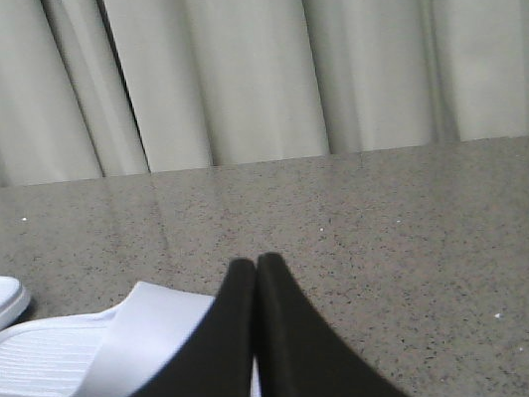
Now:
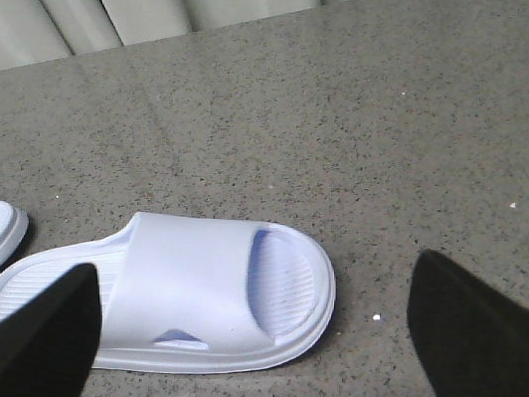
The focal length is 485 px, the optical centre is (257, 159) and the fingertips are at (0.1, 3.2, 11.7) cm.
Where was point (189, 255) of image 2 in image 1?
[180, 318]
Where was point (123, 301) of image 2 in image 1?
[107, 358]
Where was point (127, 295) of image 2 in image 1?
[112, 351]
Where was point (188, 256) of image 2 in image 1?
[179, 318]
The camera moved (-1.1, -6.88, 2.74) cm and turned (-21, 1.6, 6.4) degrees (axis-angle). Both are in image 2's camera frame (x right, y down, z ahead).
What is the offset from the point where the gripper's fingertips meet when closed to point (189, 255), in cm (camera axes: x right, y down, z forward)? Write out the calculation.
Same point in image 1: (180, 318)
Lens distortion: small
With the camera's turn undone = (180, 318) rotated by (21, -1.6, -6.4) degrees = (178, 143)
Disparity in y = 143 - 255 = -112 px
Pixels from centre = 143 - 159 = -16 px
Depth = (focal length * move down - pixels from centre * move ahead) / disparity = (485 * (-6.88) - (-16) * 2.74) / (-112) = (-3336.8 - (-43.84)) / (-112) = -3292.96 / (-112) = 29.4 cm
Right of the camera = (x - centre x) * depth / focal length = (189 - 257) * 29.4 / 485 = -4.1 cm
Down from the camera = (y - centre y) * depth / focal length = (255 - 159) * 29.4 / 485 = 5.8 cm
From the fingertips = (right, down, depth) - fingertips = (-4.1, 5.8, 29.4) - (0.1, 3.2, 11.7) = (-4.2, 2.6, 17.7) cm
Between the fingers? no
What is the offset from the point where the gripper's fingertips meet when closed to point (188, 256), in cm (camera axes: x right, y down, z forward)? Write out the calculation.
Same point in image 1: (179, 318)
Lens distortion: small
With the camera's turn undone = (179, 318) rotated by (21, -1.6, -6.4) degrees = (177, 143)
Disparity in y = 143 - 256 = -113 px
Pixels from centre = 143 - 159 = -16 px
Depth = (focal length * move down - pixels from centre * move ahead) / disparity = (485 * (-6.88) - (-16) * 2.74) / (-113) = (-3336.8 - (-43.84)) / (-113) = -3292.96 / (-113) = 29.1 cm
Right of the camera = (x - centre x) * depth / focal length = (188 - 257) * 29.1 / 485 = -4.1 cm
Down from the camera = (y - centre y) * depth / focal length = (256 - 159) * 29.1 / 485 = 5.8 cm
From the fingertips = (right, down, depth) - fingertips = (-4.1, 5.8, 29.1) - (0.1, 3.2, 11.7) = (-4.2, 2.6, 17.4) cm
Between the fingers? no
